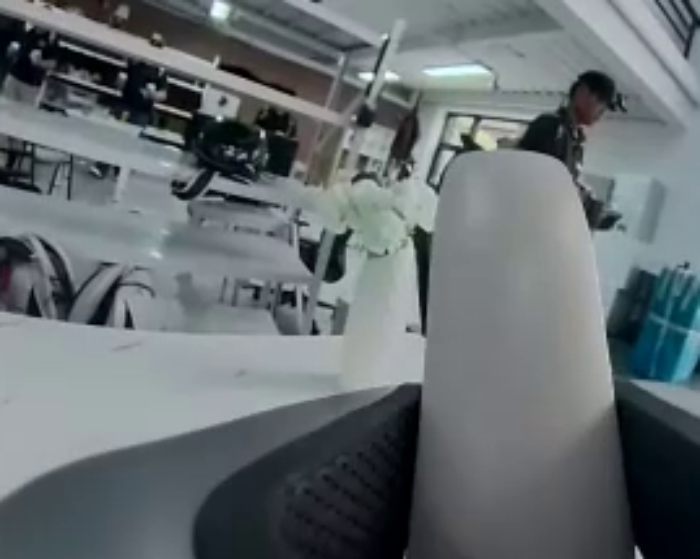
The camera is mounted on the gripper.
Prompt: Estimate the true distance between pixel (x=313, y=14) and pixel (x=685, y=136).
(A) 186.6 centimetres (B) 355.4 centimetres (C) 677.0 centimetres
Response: (B) 355.4 centimetres

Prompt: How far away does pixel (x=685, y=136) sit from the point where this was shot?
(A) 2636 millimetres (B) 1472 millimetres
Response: (A) 2636 millimetres

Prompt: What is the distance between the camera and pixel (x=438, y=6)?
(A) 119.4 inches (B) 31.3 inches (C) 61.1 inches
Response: (A) 119.4 inches

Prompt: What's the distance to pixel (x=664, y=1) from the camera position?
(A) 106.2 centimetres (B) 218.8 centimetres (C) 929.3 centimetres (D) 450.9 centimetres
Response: (B) 218.8 centimetres

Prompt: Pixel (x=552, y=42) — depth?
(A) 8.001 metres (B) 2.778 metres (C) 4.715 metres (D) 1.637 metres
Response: (B) 2.778 metres

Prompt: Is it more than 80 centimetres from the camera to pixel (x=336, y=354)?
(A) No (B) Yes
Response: (A) No

